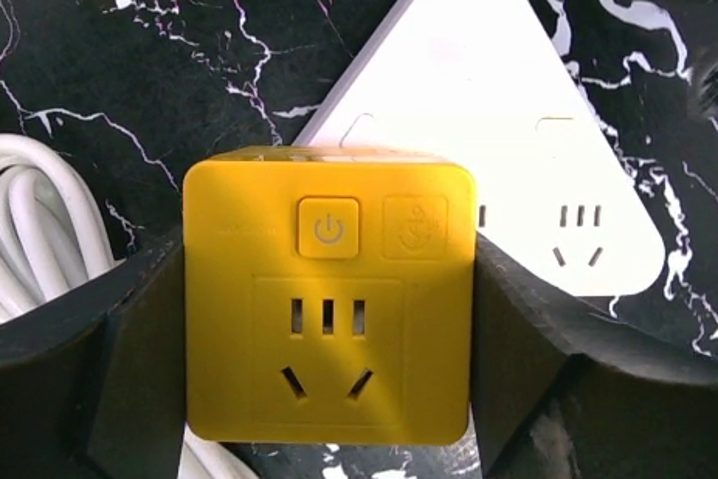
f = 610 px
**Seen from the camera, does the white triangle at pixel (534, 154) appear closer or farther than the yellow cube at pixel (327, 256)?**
Farther

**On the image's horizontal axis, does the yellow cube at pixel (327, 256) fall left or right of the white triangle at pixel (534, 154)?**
Left

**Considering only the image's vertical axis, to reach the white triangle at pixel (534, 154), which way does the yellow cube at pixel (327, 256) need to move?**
Up

